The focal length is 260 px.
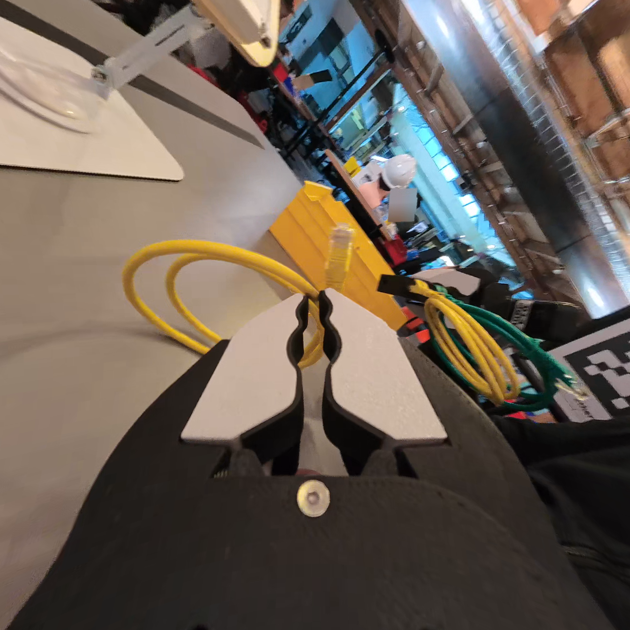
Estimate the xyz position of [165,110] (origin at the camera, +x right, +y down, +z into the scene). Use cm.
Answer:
(-22.9, -31.3, 40.4)

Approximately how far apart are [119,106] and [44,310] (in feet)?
0.979

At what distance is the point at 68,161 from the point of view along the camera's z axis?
214 millimetres

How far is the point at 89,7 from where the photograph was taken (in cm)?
39.3

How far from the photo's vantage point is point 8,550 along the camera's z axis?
101 millimetres

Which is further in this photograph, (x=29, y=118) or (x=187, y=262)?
(x=29, y=118)

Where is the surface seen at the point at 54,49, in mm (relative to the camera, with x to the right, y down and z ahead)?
(-269, -275, 273)

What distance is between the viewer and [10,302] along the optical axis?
0.141m

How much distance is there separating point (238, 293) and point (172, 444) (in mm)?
249

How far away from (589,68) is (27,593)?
4801 mm

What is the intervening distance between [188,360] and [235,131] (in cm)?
62.6

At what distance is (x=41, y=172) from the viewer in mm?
195

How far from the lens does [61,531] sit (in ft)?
0.372

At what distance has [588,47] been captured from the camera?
266.8 centimetres

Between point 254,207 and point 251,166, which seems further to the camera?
point 251,166

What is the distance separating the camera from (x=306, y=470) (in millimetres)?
236

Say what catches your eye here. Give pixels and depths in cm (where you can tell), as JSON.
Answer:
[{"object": "bundled yellow cord", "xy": [473, 354]}, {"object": "yellow plastic bin", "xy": [323, 245]}, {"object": "small black network switch", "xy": [395, 284], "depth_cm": 31.6}, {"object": "bundled green cord", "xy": [504, 327]}, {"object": "thin yellow ethernet cord", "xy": [218, 254]}]

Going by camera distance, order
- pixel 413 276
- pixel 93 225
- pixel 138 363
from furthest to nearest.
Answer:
pixel 413 276
pixel 93 225
pixel 138 363
